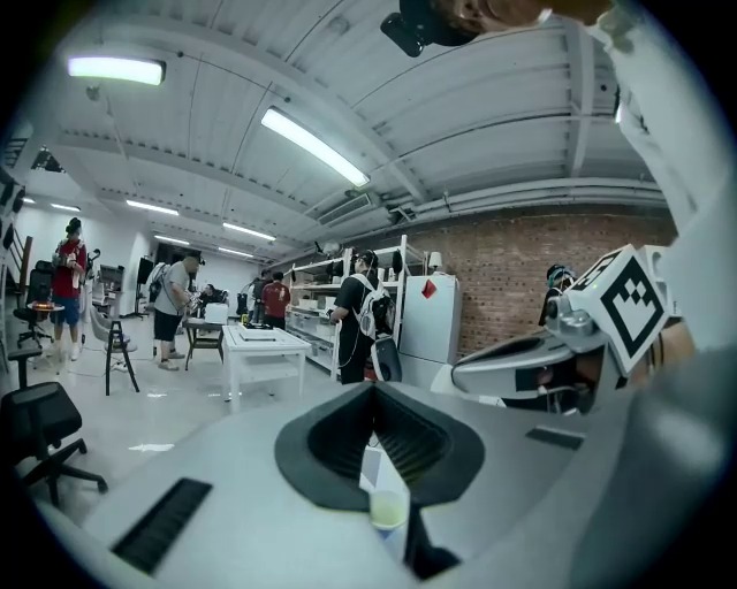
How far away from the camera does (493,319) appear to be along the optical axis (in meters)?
1.680

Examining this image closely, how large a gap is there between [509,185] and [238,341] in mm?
2785

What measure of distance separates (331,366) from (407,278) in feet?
5.546

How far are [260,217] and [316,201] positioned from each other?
5.373 ft

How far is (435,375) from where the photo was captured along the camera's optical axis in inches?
59.24

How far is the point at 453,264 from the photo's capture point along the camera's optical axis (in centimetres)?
208.1

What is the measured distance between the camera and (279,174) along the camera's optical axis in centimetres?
203.8

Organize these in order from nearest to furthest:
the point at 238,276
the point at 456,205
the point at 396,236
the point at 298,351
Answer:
the point at 298,351
the point at 456,205
the point at 396,236
the point at 238,276

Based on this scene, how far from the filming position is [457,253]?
2057 mm

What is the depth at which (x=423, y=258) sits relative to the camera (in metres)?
2.246

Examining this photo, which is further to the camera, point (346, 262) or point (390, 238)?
point (390, 238)

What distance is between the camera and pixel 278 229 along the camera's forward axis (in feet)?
12.938

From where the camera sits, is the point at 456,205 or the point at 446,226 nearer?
the point at 456,205

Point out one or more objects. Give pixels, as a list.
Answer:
- cup (389, 506)

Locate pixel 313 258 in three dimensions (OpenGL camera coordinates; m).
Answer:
(-1.378, 0.933, -4.227)

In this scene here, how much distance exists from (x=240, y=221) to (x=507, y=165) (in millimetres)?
5191

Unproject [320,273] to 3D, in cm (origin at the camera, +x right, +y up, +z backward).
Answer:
(-99.4, 45.7, -353.5)

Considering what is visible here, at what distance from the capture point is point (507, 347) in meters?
0.137
